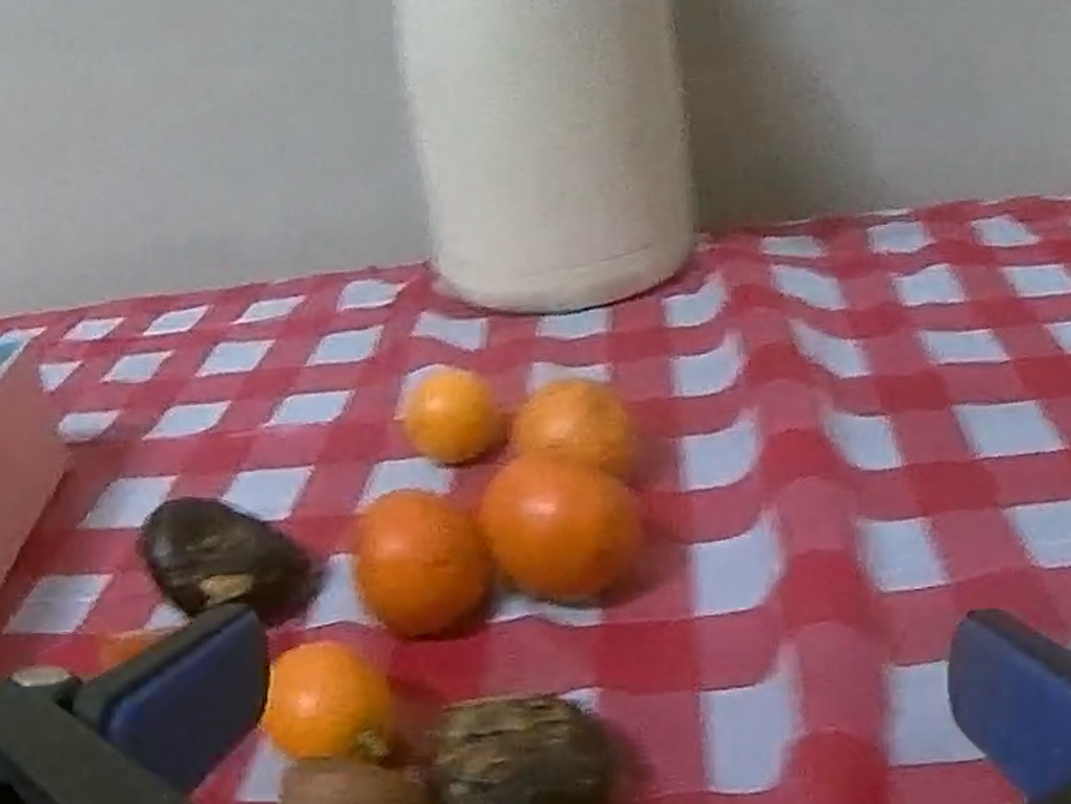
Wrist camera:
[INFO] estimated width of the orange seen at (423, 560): 36 millimetres
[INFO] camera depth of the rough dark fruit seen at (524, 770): 201 millimetres
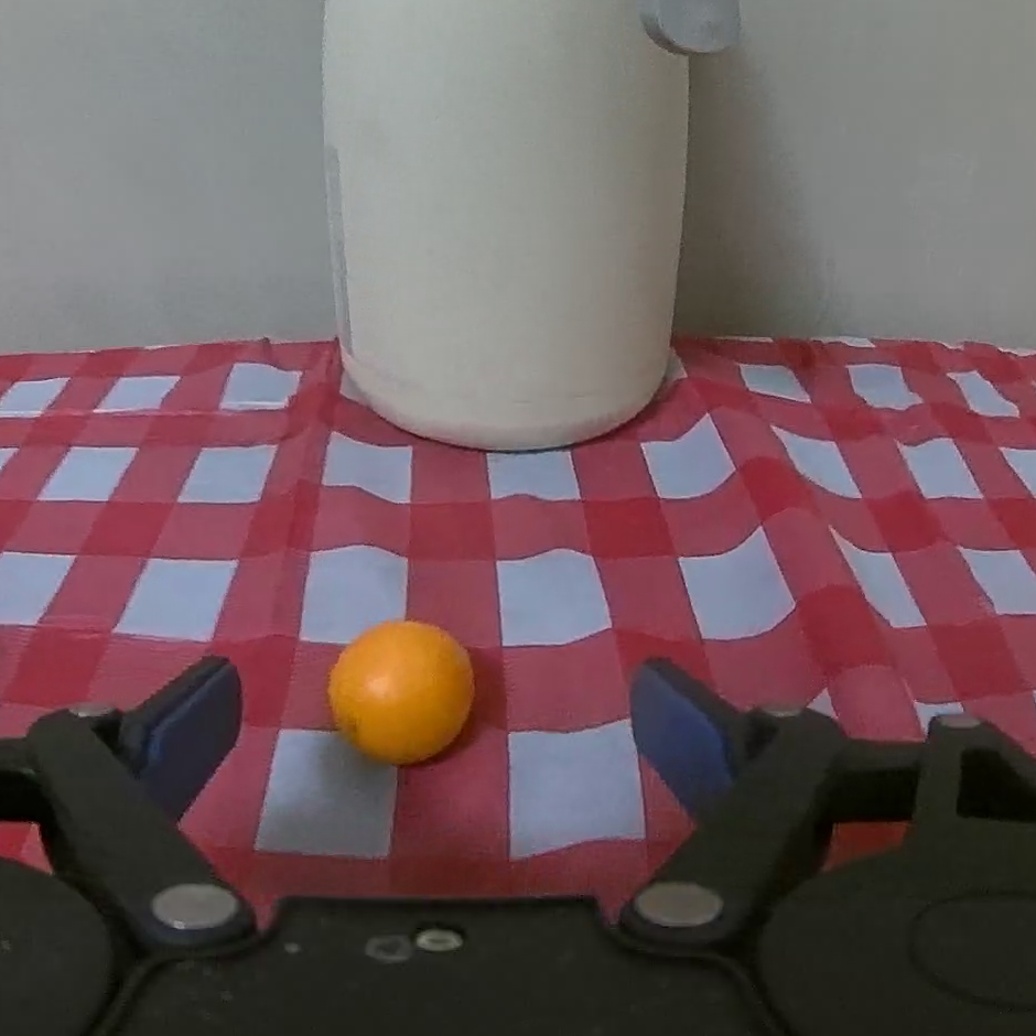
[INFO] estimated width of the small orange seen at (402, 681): 33 millimetres
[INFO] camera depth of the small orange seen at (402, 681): 172 millimetres
